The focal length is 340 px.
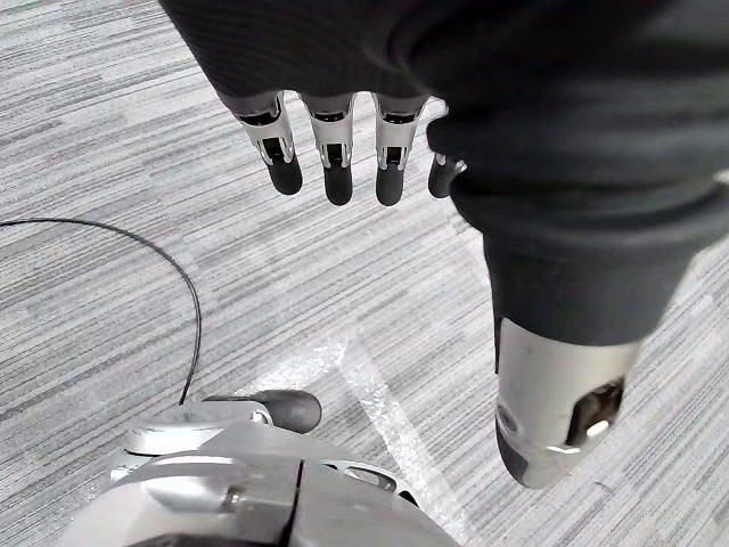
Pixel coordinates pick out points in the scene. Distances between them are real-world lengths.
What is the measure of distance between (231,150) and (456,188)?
2.081 ft

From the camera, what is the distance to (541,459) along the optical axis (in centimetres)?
9.5

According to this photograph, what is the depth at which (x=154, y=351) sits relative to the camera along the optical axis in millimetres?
507

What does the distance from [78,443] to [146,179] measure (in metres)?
0.400

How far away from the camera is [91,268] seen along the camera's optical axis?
0.517 metres

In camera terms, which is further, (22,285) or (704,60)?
(22,285)

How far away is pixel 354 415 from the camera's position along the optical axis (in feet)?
1.785

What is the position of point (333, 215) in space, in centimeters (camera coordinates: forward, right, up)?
(61.9, -7.4, 12.3)

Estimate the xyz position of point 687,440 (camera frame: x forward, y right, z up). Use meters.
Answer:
(0.660, 0.603, -0.301)

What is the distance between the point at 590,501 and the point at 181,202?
85.5 cm

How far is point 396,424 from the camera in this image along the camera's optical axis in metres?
0.554

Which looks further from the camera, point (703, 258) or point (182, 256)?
point (703, 258)

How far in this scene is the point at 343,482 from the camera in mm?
157

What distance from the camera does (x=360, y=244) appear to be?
0.617m

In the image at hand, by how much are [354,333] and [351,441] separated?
0.167 meters

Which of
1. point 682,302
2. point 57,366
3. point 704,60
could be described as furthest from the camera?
point 682,302

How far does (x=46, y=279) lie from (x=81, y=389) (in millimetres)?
170

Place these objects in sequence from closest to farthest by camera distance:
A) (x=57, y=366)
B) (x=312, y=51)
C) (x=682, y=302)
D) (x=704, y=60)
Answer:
(x=704, y=60), (x=312, y=51), (x=57, y=366), (x=682, y=302)

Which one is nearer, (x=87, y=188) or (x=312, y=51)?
(x=312, y=51)

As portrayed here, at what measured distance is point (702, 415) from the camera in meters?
0.683

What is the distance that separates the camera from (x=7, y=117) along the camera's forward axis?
1.786 ft

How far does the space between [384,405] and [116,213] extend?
1.714 feet

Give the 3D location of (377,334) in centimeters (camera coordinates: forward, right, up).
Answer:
(58.3, 0.6, -8.5)
